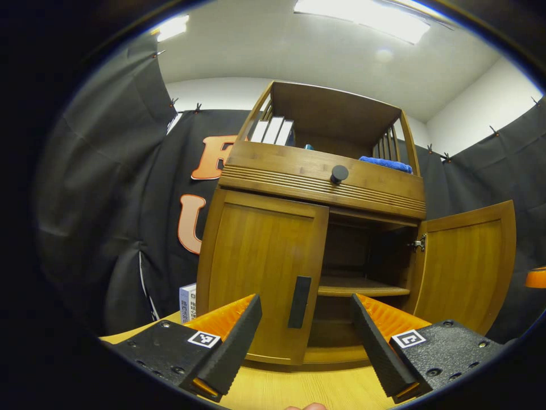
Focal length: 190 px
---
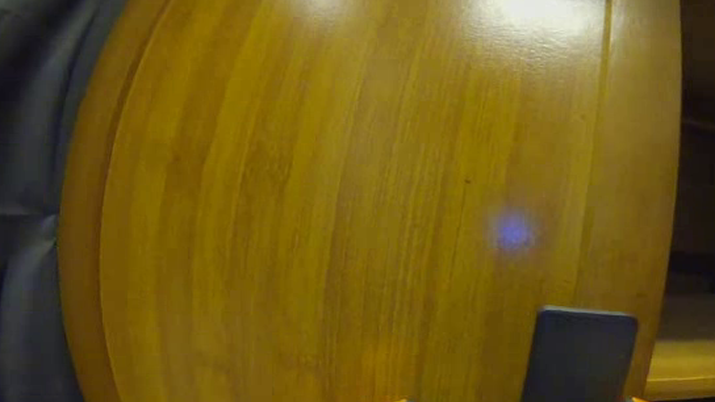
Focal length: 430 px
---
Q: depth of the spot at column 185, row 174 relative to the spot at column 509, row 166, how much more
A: Roughly 3.1 centimetres.
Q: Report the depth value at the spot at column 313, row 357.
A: Estimated at 15.9 centimetres.
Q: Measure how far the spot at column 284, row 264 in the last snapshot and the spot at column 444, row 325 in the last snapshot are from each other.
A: Straight line: 6.6 centimetres.
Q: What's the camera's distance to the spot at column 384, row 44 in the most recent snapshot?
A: I'd estimate 15.8 centimetres.
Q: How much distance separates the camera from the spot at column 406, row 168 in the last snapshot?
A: 15.3 centimetres, roughly.
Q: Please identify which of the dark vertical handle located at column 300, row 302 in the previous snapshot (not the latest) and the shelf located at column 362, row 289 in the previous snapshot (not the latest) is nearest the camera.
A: The dark vertical handle, by the look of it.
